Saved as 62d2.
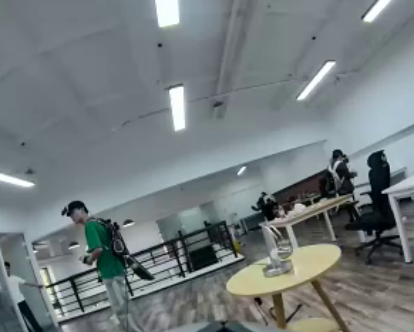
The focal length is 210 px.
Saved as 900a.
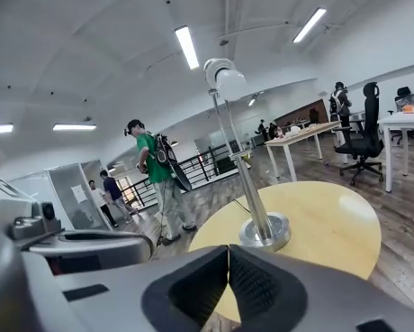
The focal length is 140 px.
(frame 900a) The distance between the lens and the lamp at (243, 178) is 0.33 m.
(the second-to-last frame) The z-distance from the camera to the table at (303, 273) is 0.76 m.
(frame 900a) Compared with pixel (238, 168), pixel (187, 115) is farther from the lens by 3.79 m.
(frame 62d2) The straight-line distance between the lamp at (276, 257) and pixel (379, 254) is 2.09 m.
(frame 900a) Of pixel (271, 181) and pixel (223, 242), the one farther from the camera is pixel (271, 181).
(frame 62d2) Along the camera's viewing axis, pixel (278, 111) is 5.66 m out.
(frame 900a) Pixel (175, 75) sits 3.87 m from the camera.
